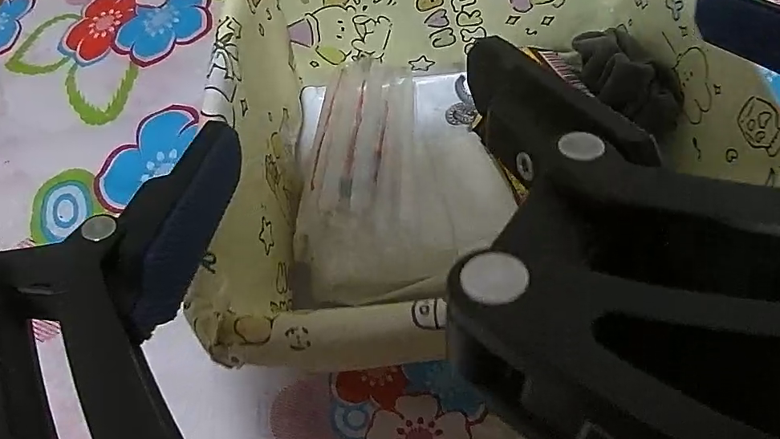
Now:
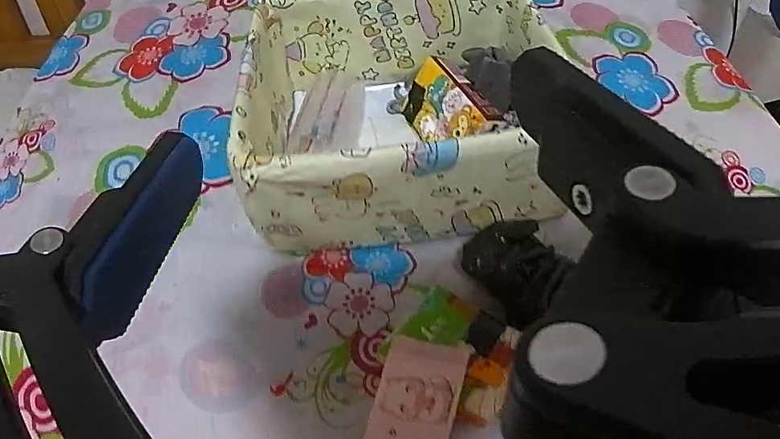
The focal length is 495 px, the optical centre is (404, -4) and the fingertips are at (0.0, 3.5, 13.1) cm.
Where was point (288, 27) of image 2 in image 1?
out of view
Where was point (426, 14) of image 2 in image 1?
out of view
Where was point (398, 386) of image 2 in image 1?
out of view
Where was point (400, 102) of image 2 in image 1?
[469, 109]
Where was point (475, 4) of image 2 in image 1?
out of view
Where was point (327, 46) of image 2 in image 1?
[356, 25]
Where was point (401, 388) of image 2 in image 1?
out of view
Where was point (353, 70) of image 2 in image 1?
[396, 58]
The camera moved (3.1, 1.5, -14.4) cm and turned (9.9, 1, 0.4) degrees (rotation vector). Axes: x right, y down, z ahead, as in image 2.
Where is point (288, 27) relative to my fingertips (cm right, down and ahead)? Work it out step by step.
Match in image 1: out of view, so can't triangulate
Depth ≈ 35.6 cm
Right of the camera ≈ -8.5 cm
Down from the camera ≈ 2.3 cm
Offset = (right, down, depth) - fingertips = (-8.5, 2.3, 35.6) - (0.0, 3.5, 13.1) = (-8.5, -1.2, 22.5) cm
Would closing now pinch that exact spot? no
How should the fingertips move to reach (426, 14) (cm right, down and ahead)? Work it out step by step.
Match in image 1: out of view, so can't triangulate
Depth ≈ 36.5 cm
Right of the camera = (x - centre x) * depth / focal length = (426 - 404) * 36.5 / 495 = 1.6 cm
Down from the camera = (y - centre y) * depth / focal length = (14 - (-4)) * 36.5 / 495 = 1.3 cm
Offset = (right, down, depth) - fingertips = (1.6, 1.3, 36.5) - (0.0, 3.5, 13.1) = (1.6, -2.2, 23.4) cm
Would closing now pinch that exact spot? no
